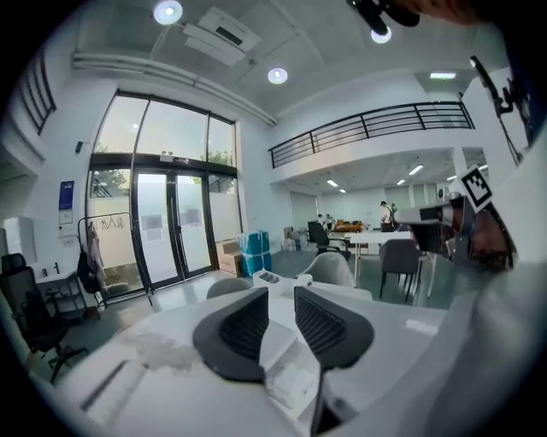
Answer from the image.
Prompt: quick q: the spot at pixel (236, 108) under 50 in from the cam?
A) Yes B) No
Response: B

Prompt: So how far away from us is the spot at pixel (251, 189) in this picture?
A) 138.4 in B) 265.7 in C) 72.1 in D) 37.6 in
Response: A

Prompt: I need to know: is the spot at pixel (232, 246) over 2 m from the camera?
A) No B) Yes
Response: B

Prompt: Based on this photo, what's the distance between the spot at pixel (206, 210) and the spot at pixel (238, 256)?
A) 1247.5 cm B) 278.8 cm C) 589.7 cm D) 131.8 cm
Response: D

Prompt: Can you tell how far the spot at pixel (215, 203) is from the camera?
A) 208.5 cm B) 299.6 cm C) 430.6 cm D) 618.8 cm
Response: B

